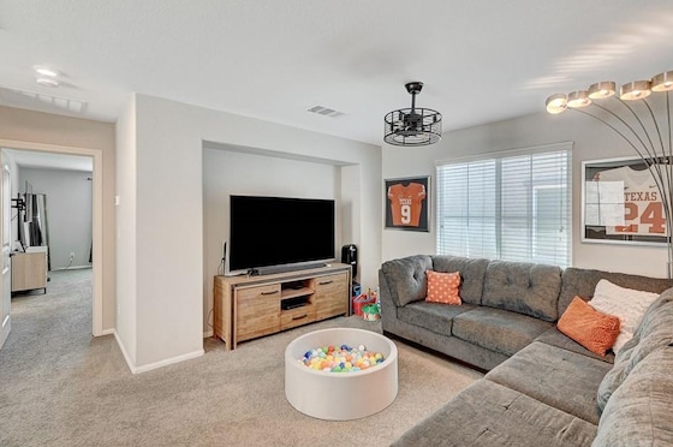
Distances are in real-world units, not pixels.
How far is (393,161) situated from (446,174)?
885mm

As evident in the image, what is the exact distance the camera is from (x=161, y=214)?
9.98 feet

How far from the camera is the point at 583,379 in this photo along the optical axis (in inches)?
73.2

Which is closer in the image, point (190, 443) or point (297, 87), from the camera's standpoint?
point (190, 443)

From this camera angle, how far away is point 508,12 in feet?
5.30

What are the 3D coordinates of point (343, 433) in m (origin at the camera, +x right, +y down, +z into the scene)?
(0.05, 1.32, 2.12)

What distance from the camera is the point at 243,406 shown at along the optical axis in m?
2.43

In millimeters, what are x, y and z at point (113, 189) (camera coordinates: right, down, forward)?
(-2552, -400, 3889)

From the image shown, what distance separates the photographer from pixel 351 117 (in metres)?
3.53

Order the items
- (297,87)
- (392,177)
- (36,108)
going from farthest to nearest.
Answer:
(392,177)
(36,108)
(297,87)

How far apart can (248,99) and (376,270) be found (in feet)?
9.87

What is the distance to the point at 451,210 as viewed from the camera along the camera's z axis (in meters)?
4.15

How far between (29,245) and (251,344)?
6631 millimetres

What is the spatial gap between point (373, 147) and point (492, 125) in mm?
1689

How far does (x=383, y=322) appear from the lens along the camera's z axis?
11.8ft

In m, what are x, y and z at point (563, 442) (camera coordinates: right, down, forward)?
(0.95, 0.91, 1.35)

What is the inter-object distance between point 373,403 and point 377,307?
199 centimetres

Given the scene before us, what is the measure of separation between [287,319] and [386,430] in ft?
6.28

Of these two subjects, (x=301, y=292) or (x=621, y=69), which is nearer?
(x=621, y=69)

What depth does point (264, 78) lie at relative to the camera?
8.35 feet

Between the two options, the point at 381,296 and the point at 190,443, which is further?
the point at 381,296

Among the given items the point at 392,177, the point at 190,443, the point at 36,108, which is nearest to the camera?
the point at 190,443

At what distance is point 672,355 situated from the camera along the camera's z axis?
3.83 ft
